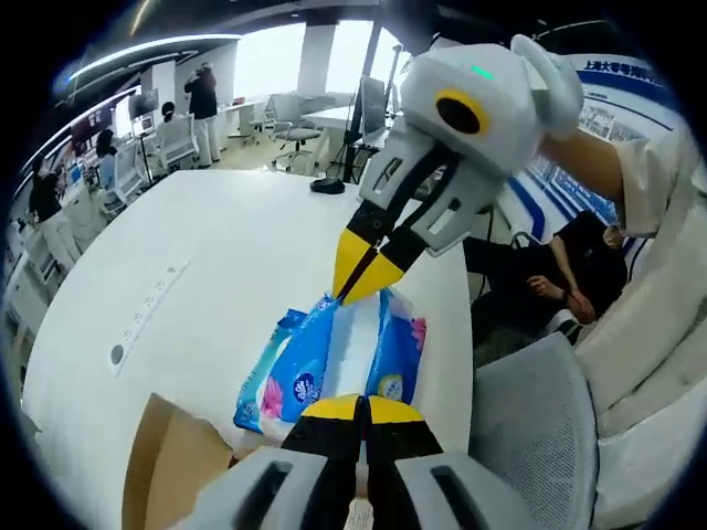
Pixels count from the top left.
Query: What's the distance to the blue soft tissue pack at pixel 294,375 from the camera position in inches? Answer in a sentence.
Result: It's 5in away.
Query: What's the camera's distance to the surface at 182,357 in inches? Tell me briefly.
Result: Approximately 10in.
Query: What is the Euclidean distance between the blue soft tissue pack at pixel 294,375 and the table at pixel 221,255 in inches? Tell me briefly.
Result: Approximately 16in.
